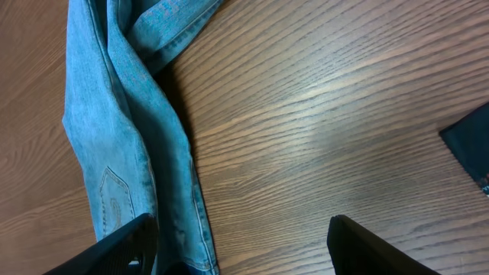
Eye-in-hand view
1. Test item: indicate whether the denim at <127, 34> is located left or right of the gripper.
left
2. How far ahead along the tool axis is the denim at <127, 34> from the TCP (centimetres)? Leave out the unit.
21.9
